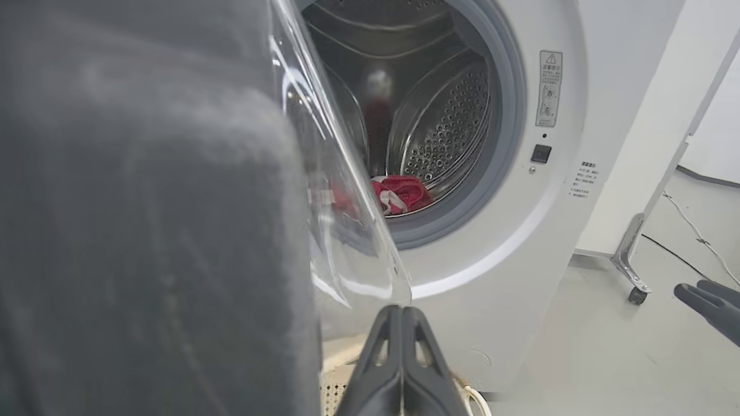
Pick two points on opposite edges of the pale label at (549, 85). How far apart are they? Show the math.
Actual span: about 7.8 cm
Opposite edges: (547, 126), (552, 51)
Span in the image = sqrt((552 - 547)^2 + (126 - 51)^2) = 75 px
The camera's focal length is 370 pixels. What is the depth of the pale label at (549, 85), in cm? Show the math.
Distance = focal length * actual span / span in the image = 370 * 7.8 / 75 = 38.5 cm
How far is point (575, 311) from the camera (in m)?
0.983
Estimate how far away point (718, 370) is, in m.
0.888
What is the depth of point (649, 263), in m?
1.319
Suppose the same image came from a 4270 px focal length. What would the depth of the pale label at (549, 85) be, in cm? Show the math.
Distance = focal length * actual span / span in the image = 4270 * 7.8 / 75 = 444.1 cm
